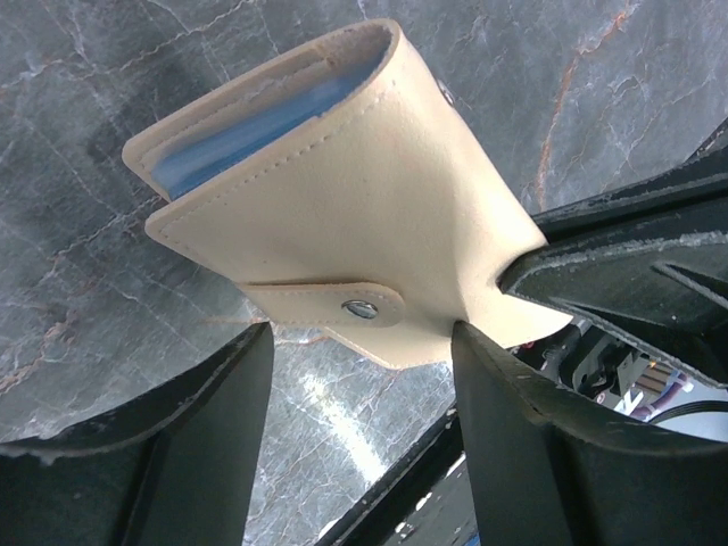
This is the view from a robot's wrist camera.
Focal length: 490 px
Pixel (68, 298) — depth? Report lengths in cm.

about 13.5 cm

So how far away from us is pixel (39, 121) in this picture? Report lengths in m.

about 0.122 m

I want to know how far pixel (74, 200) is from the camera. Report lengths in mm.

about 130 mm

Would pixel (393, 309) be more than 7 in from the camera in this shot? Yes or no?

no

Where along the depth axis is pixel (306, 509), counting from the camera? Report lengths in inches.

about 8.0 in

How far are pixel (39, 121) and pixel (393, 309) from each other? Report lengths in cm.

about 10.1 cm

